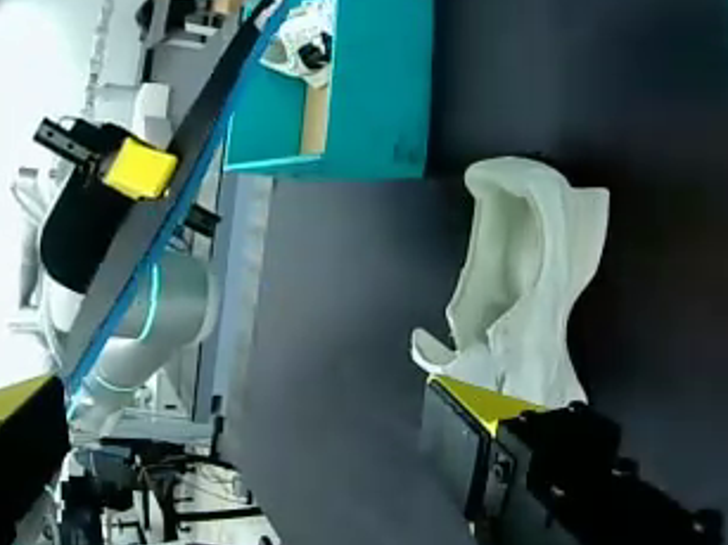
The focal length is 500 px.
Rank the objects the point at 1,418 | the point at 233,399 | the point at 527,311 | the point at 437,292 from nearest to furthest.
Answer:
1. the point at 1,418
2. the point at 527,311
3. the point at 437,292
4. the point at 233,399

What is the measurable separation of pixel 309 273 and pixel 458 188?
14.45 inches

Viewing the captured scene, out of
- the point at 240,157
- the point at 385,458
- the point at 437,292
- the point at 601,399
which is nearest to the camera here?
the point at 601,399

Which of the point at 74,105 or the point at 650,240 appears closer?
the point at 650,240

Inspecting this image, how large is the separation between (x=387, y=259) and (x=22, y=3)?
190.51 inches

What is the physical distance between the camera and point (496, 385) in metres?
0.345

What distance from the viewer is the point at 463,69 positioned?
0.522 meters

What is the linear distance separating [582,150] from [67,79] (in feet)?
15.248

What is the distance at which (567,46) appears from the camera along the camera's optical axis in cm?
39.9

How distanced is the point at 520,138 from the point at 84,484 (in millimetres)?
5003

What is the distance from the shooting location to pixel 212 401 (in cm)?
141.6

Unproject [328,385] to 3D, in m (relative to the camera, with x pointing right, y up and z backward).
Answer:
(-0.049, -0.172, -0.751)

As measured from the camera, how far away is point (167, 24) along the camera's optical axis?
297.6 cm

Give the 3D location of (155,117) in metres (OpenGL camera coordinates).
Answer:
(-0.978, 0.734, -2.131)

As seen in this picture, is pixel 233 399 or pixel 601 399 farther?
pixel 233 399

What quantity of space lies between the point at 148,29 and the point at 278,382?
13.278 feet

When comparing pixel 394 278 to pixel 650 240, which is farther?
pixel 394 278

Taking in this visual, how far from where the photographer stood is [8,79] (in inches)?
135.45

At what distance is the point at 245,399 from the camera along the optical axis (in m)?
1.046

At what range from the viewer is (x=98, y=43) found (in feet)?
10.989

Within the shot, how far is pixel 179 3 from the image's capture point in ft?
9.632

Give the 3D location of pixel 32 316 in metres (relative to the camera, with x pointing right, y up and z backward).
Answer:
(-1.056, -0.177, -1.356)

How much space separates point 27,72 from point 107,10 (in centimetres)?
105.4
